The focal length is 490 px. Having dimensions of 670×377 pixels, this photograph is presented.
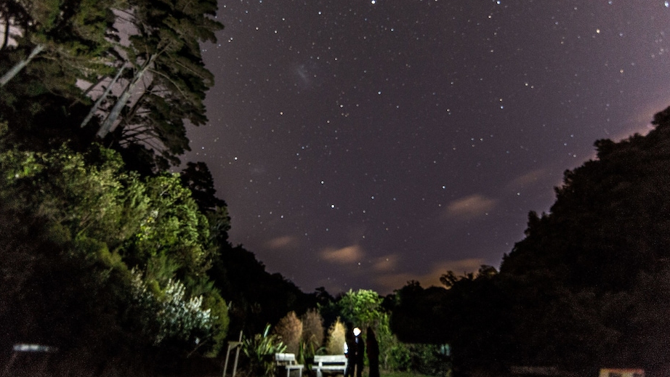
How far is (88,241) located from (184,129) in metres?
13.4

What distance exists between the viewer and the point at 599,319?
14465 mm

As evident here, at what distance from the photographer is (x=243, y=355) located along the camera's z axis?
16.1 m

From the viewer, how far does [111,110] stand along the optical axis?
24.3m

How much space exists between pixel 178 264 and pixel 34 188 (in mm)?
7915

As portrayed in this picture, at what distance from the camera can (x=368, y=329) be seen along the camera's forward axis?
1227 cm

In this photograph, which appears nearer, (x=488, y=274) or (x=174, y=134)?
(x=488, y=274)

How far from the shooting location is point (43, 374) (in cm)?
1050

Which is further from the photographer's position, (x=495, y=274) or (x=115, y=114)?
(x=115, y=114)

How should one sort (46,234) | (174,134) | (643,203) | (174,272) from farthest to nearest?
(174,134)
(174,272)
(643,203)
(46,234)

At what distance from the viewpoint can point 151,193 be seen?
21.2 metres

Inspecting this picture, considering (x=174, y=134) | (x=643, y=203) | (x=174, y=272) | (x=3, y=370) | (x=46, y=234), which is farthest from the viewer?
(x=174, y=134)

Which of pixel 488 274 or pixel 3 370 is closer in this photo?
pixel 3 370

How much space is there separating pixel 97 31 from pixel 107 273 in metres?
10.1

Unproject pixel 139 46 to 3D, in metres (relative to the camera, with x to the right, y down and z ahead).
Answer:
(-9.45, -6.87, 23.68)

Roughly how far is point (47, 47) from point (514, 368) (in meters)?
18.1

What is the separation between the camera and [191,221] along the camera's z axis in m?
22.7

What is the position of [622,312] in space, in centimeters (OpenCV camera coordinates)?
(847, 366, 1458)

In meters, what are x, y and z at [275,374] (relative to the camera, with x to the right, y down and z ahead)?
(-1.86, 5.75, 15.27)

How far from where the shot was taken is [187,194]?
23216mm

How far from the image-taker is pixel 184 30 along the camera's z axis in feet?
77.8

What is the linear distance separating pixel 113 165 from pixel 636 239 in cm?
1881

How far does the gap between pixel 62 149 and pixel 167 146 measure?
432 inches
